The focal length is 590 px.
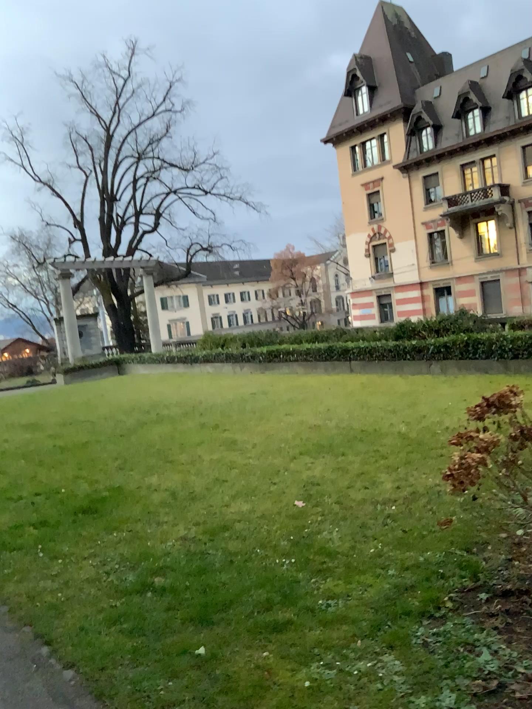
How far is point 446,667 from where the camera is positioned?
2.39m

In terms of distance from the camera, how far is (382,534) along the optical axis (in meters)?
3.79

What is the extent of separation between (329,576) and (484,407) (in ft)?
4.19

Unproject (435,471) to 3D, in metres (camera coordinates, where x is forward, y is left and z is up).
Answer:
(4.93, -1.42, -1.04)

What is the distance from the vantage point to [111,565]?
3895mm

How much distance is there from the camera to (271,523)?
4.30 metres

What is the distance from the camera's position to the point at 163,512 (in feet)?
15.9

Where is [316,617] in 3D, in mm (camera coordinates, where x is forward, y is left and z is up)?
(2895, -251, -1329)

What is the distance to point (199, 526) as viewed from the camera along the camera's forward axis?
443cm

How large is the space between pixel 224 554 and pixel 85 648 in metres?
1.14

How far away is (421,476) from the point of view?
15.8 feet

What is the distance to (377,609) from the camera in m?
2.89

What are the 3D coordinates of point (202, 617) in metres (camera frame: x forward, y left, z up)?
(3.07, 0.32, -1.41)

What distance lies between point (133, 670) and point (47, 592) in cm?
123

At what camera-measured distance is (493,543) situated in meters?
2.91
